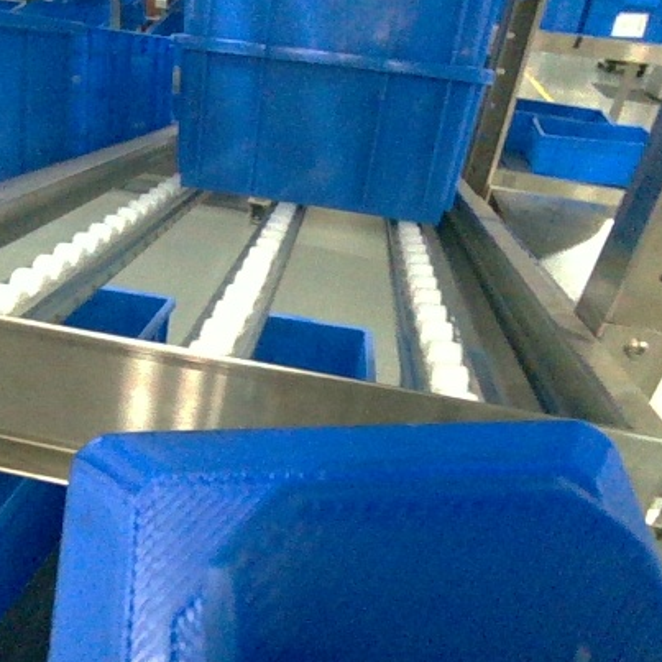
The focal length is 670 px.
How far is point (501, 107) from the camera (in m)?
0.945
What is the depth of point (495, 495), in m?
0.069
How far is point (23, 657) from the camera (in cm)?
8.4
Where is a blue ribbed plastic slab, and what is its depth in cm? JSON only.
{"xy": [447, 574], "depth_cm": 6.7}
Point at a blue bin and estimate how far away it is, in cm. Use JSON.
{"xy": [334, 86], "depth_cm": 71.6}
